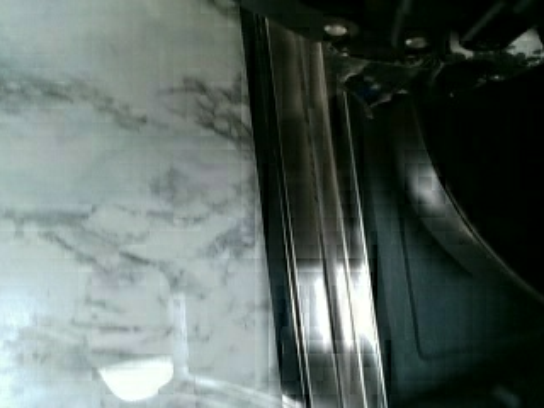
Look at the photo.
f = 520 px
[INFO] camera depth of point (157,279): 0.221 m.
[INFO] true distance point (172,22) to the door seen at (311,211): 0.106 m.
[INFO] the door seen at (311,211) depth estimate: 0.209 m.
